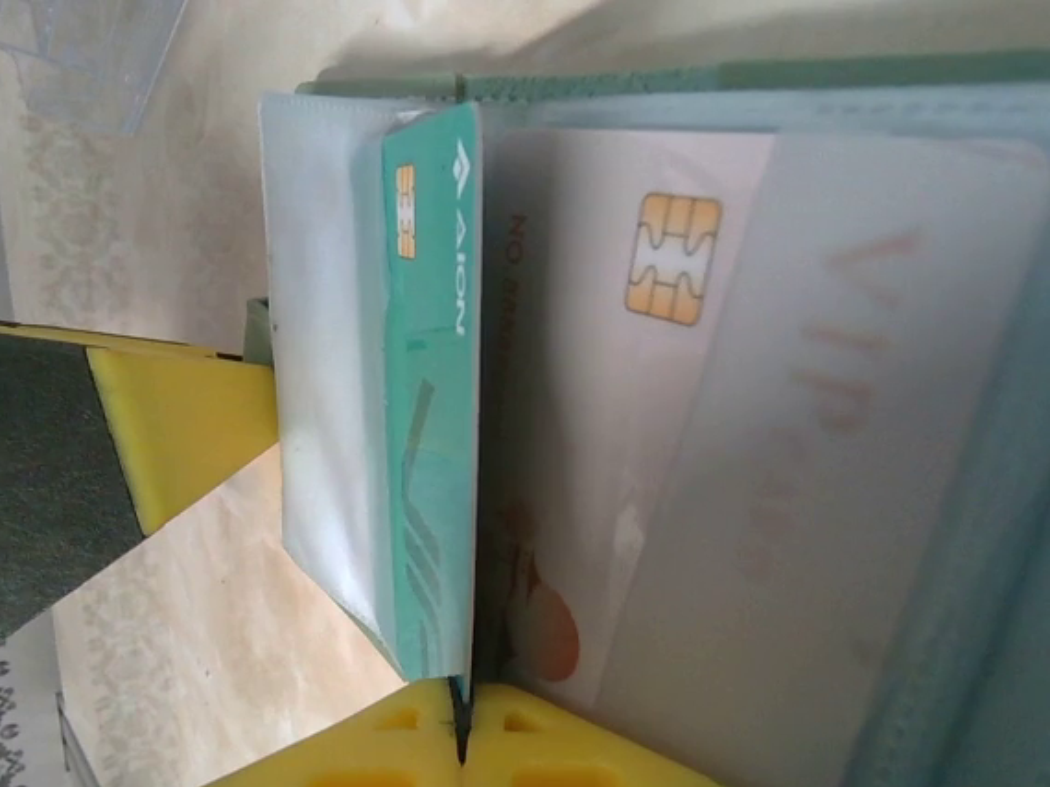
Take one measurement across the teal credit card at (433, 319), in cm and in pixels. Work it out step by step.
Real span ≈ 6.6 cm
Edges: (432, 117), (436, 675)
Span in pixels = √((436 - 432)² + (675 - 117)²) = 558 px
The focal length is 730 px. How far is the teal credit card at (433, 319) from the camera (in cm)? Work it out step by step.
Depth = focal length · real span / span in pixels = 730 · 6.6 / 558 = 8.6 cm
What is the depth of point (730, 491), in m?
0.070
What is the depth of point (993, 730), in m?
0.058
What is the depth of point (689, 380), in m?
0.072
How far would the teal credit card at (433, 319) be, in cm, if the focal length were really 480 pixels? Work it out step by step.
Depth = focal length · real span / span in pixels = 480 · 6.6 / 558 = 5.7 cm
